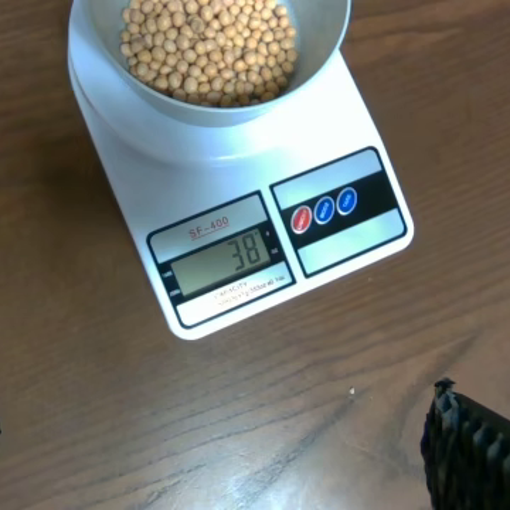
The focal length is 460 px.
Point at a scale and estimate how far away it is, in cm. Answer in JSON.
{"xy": [255, 227], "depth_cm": 25.3}
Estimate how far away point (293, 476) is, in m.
0.26
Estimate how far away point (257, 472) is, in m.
0.25
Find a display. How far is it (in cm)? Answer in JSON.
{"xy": [235, 255], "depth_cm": 25.1}
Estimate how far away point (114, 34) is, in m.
0.22
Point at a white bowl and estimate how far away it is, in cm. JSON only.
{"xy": [318, 44], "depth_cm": 22.4}
